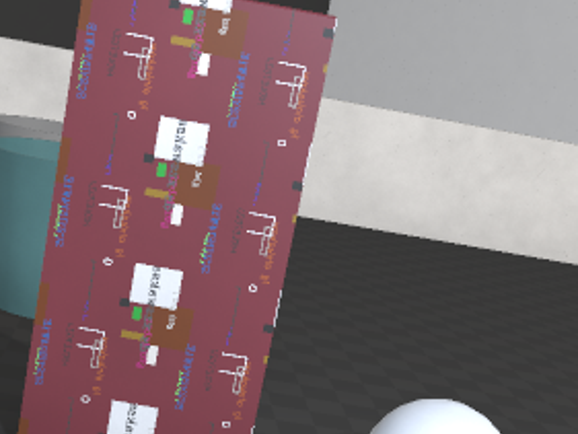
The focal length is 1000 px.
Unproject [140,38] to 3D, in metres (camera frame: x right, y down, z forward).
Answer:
(-0.053, -0.064, 0.359)

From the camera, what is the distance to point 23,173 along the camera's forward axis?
53.0 cm

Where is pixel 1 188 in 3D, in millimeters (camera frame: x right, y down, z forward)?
(-158, -16, 541)

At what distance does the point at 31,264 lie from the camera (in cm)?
54.4

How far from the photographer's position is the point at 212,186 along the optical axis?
370 mm

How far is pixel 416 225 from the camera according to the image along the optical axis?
3.701 feet

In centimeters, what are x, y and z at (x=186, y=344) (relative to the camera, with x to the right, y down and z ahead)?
(-3.9, 4.9, 37.9)

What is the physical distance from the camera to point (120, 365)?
1.245 ft

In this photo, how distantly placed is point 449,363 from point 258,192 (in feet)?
1.011

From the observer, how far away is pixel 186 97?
364 millimetres

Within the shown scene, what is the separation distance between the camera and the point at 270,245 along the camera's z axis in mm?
375

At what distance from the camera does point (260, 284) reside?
377 mm

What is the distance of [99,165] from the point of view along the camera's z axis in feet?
1.201
